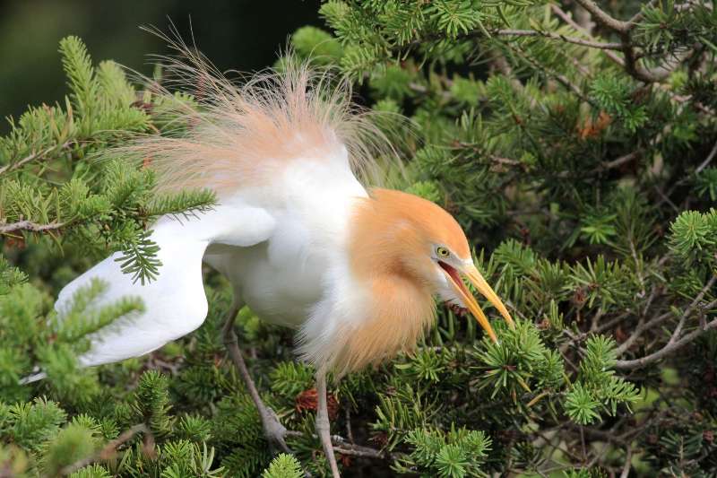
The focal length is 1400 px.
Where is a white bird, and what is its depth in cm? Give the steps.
Location: (289, 233)
Edge pixels: (116, 151), (511, 323)
Size in the image = √((511 - 116)² + (323 - 151)²) = 431 px
Real size ≈ 30.0 cm
Depth = focal length × real size / size in the image = 1400 × 30.0 / 431 = 97.4 cm
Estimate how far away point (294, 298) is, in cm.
98.6
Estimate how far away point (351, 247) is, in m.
0.97
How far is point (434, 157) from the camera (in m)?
1.07
